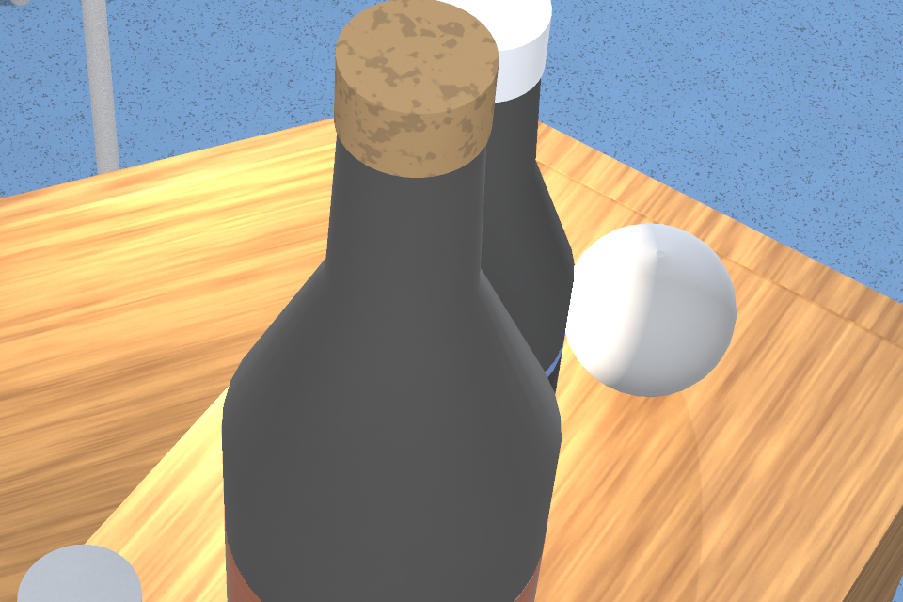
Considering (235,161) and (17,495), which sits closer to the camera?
(235,161)

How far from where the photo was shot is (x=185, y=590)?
26.68 inches

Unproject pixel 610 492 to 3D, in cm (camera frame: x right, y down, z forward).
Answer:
(5.1, 6.2, 71.0)

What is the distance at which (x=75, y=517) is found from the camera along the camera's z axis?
0.914m

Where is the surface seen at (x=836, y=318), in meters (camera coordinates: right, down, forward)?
(0.133, 0.006, 0.761)

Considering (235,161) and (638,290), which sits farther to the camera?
(235,161)

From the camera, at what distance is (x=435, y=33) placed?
408mm

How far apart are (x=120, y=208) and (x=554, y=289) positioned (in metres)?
0.253

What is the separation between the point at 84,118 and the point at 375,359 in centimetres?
254.4

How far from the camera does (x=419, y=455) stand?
0.457m

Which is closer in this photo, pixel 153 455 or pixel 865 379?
pixel 865 379

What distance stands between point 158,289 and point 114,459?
0.102 metres

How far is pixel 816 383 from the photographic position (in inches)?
29.25

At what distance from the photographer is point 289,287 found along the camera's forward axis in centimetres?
85.1

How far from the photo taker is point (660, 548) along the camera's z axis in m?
0.698

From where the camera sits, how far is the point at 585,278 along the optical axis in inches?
27.82

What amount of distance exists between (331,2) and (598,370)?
244.0cm
